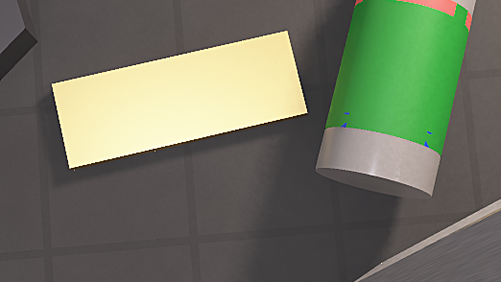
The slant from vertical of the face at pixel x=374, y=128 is 75 deg.
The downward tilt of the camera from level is 81 deg.
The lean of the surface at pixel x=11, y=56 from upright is 0 deg.
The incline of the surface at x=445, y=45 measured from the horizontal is 35 deg.
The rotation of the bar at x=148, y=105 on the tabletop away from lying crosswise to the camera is 13 deg.
